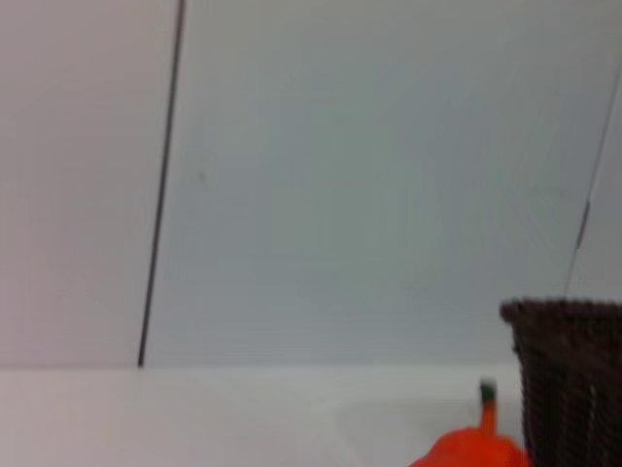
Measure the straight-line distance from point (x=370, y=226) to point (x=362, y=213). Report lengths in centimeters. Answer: 1.8 cm
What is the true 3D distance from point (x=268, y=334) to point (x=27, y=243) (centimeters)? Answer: 24.6 cm
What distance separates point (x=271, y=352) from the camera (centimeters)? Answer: 62.9 cm
